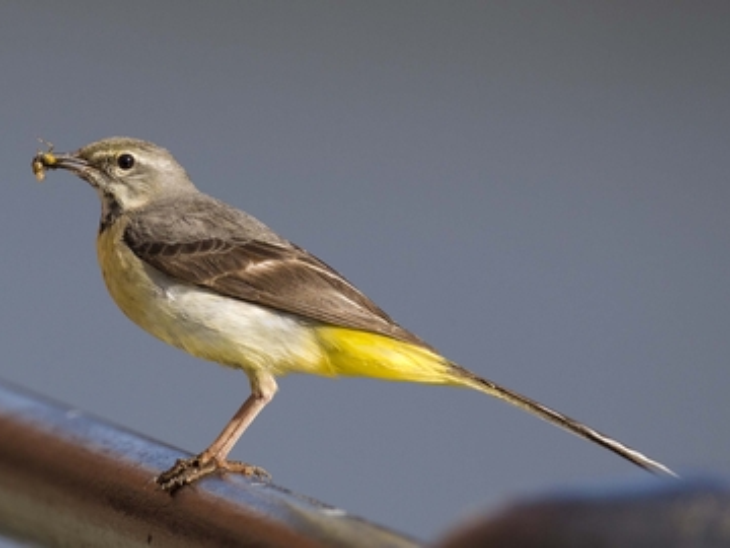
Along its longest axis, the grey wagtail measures 18.0 centimeters.
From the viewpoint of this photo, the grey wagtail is 50.5 centimeters away.
